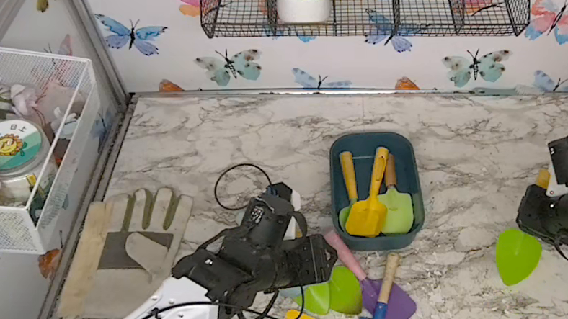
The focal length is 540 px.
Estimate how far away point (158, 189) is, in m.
1.050
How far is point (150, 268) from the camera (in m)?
0.942
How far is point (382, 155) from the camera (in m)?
1.076
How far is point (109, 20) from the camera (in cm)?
111.1
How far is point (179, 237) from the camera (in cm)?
100.1
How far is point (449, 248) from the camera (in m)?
0.992
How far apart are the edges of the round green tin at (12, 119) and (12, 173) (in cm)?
7.5
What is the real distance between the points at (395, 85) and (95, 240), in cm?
70.7
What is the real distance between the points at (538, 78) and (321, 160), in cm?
53.8
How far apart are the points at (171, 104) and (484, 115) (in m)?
0.703
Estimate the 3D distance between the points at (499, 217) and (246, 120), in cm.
57.1
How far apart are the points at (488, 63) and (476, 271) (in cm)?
48.4
